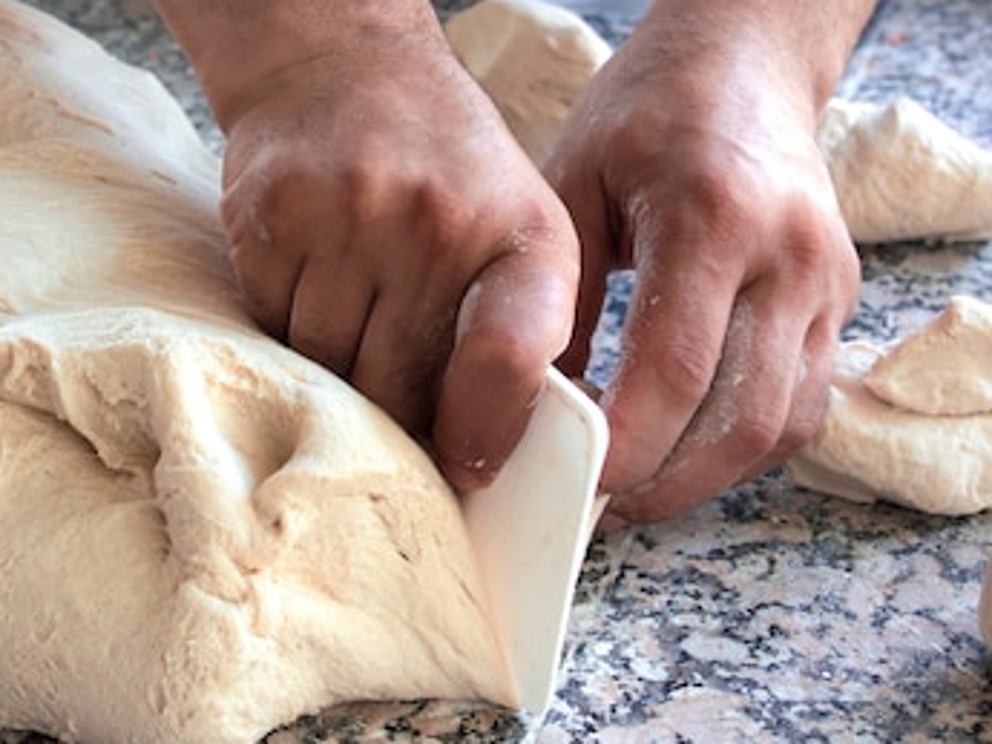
Identify whichever of the plastic dough scraper at <539, 532> and point <18, 76> lies farther from the camera.
[A] the plastic dough scraper at <539, 532>
[B] point <18, 76>
[B]

Identify whichever of the dough ball at <918, 176> and point <481, 466> lies farther from the camera.
[A] point <481, 466>
[B] the dough ball at <918, 176>
[B]

Estimate how far from the lens point <188, 372> is.
[A] 0.848 m
[B] 0.446 m
[C] 0.123 m
[D] 0.235 m
[A]

How far away does point <938, 584> sit from the point where this was shot?
[A] 0.933 m
[B] 0.536 m
[C] 0.308 m
[A]

How distant is the plastic dough scraper at <539, 532> from the dough ball at <918, 176>?
[A] 0.307 m
[B] 0.082 m
[C] 0.159 m
[D] 0.593 m
[A]

